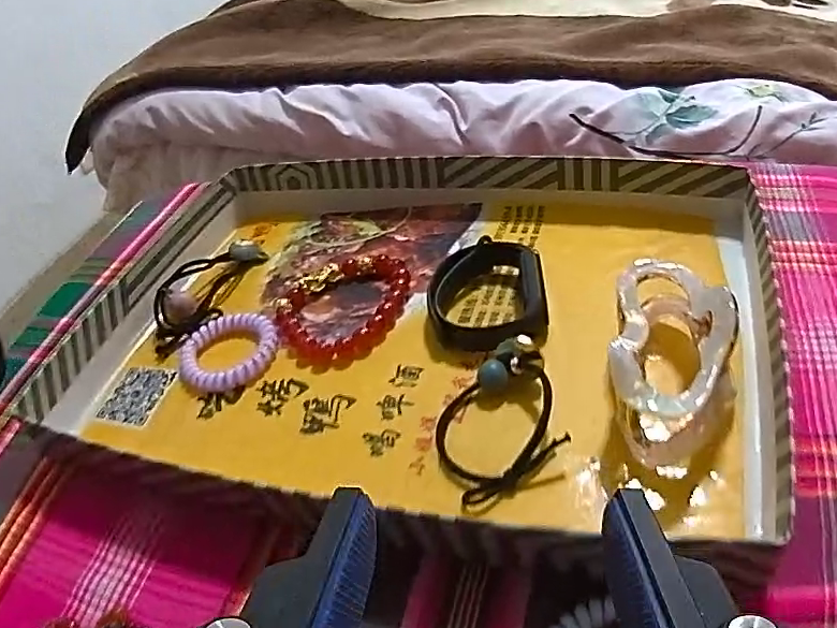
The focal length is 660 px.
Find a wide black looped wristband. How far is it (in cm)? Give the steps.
Pixel: (485, 258)
Endpoints: (427, 304), (543, 284)
Span in the image = sqrt((543 - 427)^2 + (304 - 284)^2) = 118 px
Actual span ≈ 5.3 cm
Depth = focal length * actual span / span in the image = 660 * 5.3 / 118 = 29.6 cm
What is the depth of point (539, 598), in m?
0.204
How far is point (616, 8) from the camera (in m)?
0.875
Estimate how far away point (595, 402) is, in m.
0.261
